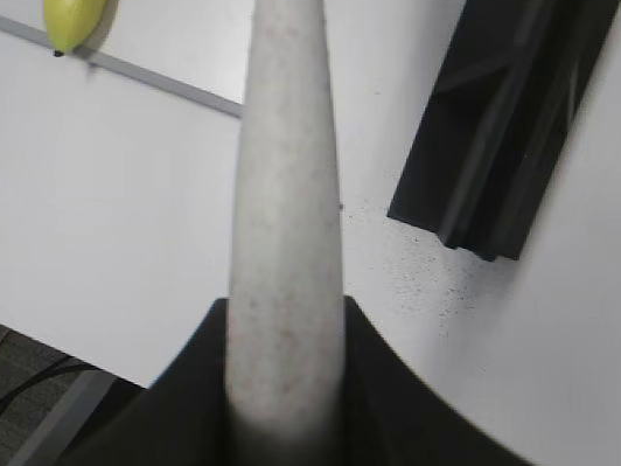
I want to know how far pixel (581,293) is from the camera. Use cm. ~33.1 centimeters
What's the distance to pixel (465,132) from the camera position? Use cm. ~33.4 centimeters
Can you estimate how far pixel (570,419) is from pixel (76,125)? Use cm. ~35.7 centimeters
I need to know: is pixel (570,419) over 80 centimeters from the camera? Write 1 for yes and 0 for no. 0
